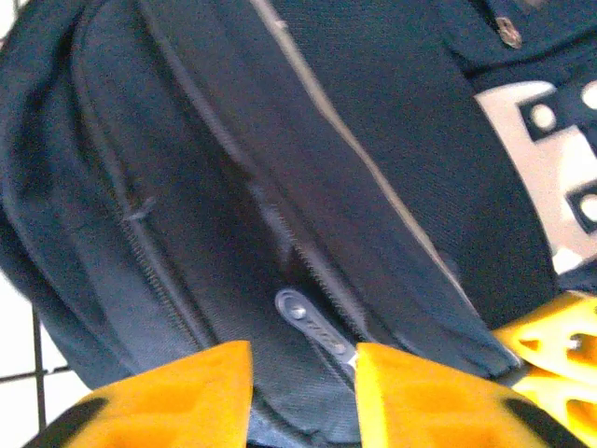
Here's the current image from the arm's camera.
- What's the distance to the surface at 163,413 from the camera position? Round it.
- 0.06 metres
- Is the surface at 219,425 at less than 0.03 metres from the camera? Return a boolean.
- false
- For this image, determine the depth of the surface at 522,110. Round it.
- 0.21 metres
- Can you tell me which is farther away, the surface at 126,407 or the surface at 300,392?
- the surface at 300,392
